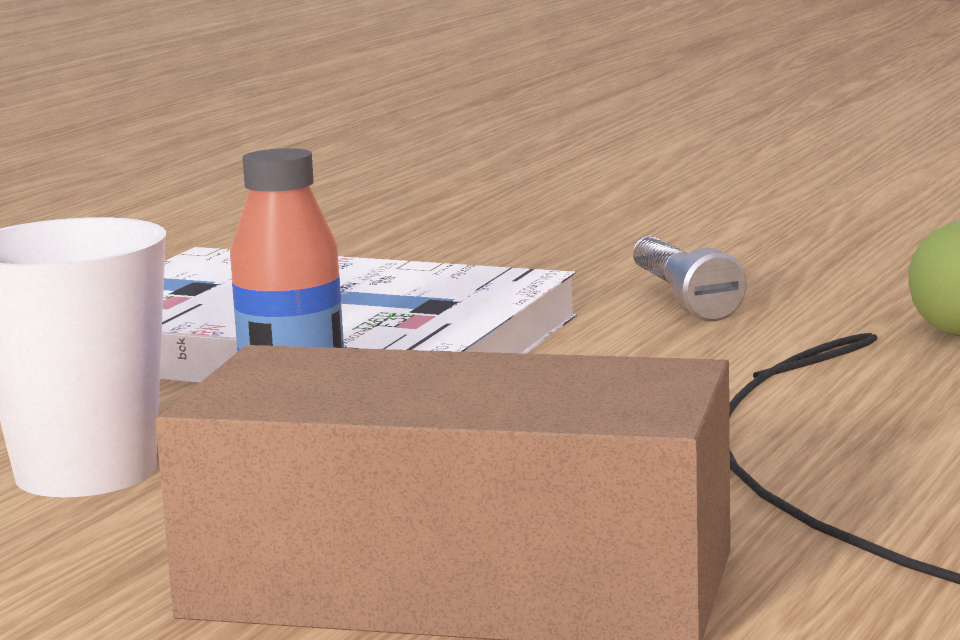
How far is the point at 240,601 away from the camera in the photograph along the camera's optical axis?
0.707 meters

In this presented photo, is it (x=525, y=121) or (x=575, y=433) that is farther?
(x=525, y=121)

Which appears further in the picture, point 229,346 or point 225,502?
point 229,346

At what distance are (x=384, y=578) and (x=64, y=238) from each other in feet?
0.911

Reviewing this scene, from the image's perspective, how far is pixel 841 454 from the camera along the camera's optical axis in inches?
33.63

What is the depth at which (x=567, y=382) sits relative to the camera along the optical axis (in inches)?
28.11

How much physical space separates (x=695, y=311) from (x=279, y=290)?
0.957 ft

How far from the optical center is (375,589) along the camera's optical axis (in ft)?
2.272

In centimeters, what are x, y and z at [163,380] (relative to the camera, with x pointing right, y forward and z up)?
(-16.1, 100.1, -3.1)

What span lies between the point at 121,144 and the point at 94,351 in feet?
2.830

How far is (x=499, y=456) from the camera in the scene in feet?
2.189

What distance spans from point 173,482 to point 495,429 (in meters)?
0.121

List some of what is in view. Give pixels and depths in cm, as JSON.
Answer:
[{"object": "cup", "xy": [81, 352], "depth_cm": 81.9}]

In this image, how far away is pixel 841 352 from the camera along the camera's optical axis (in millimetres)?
991

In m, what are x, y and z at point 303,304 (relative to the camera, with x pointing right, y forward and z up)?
(-0.076, 0.849, 0.007)

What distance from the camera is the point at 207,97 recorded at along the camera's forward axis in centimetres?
188.0

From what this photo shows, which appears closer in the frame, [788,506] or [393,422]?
[393,422]

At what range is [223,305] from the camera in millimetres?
1041
